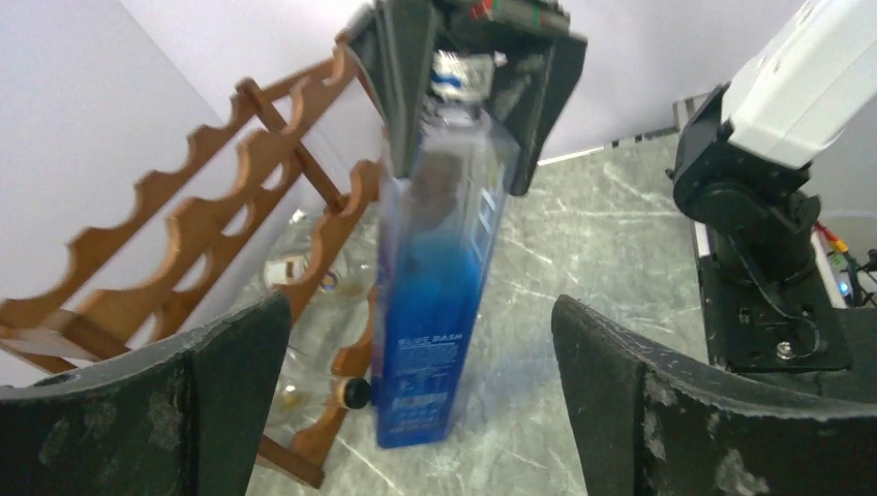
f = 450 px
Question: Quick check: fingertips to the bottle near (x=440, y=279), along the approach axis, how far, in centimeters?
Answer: In the pointing direction, the distance still to close between the jaws and the bottle near (x=440, y=279) is 6.9cm.

